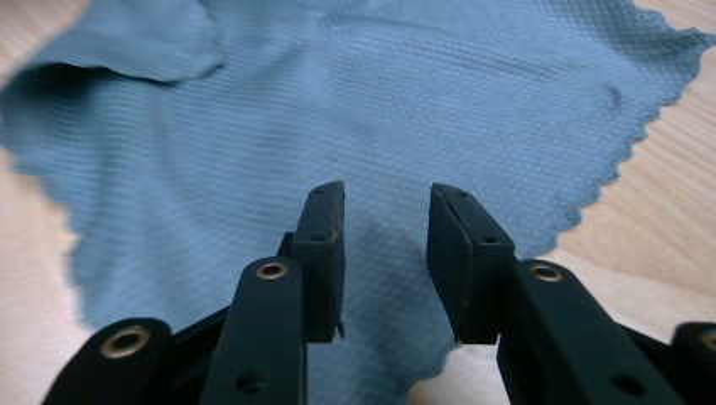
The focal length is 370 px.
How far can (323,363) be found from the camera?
85mm

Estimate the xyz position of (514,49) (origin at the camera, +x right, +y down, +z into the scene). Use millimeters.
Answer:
(70, -68, 163)

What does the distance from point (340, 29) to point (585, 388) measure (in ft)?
0.519

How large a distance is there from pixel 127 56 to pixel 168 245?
8.7 cm

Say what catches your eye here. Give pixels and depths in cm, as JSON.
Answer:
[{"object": "wooden desk", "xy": [667, 194], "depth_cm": 12.9}, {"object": "blue-grey cloth", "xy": [380, 108], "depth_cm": 14.2}]

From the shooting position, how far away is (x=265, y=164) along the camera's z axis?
0.124 meters

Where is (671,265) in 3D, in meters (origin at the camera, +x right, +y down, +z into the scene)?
(0.100, 0.020, 0.116)

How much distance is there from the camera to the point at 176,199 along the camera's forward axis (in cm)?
11.9

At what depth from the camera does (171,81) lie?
141mm

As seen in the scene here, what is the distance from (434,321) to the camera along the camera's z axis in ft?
0.342

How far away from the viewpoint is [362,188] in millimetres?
122

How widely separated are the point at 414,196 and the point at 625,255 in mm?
70

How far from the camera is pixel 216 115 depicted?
13.4 centimetres

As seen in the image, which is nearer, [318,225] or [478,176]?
[318,225]

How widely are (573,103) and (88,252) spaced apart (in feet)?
0.599

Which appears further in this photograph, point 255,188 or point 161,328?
point 255,188

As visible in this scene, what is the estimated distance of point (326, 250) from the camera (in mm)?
72

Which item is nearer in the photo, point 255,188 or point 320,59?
point 255,188
